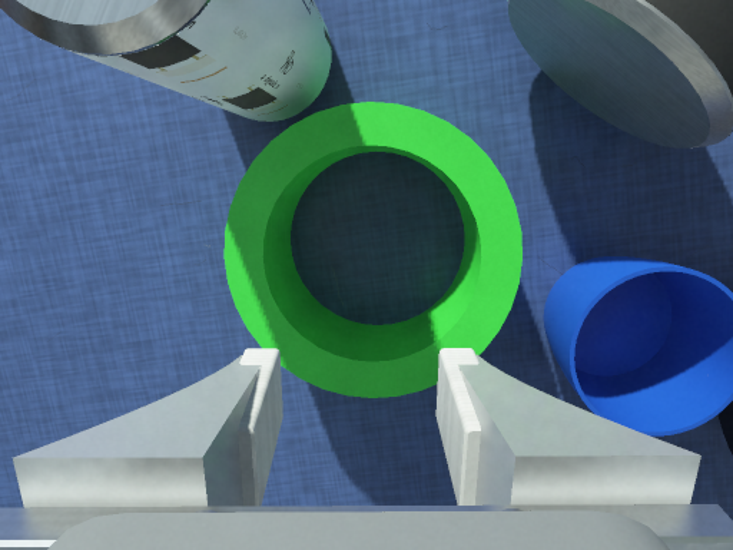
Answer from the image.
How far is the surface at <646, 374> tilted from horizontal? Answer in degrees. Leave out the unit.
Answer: 82
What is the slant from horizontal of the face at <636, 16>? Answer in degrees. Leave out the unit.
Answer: 47
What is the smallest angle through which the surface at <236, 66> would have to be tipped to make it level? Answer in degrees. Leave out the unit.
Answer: 90
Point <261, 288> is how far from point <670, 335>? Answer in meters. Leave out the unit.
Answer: 0.170
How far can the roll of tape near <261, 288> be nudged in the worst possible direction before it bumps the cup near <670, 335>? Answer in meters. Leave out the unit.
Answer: 0.022
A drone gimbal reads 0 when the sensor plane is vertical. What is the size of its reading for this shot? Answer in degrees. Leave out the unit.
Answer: 79
